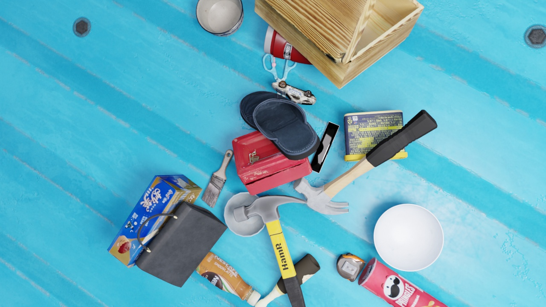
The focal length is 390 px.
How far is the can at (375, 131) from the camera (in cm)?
88.8
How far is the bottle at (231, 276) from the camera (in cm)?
93.9
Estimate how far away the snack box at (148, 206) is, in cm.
92.0
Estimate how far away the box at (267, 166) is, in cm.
88.8
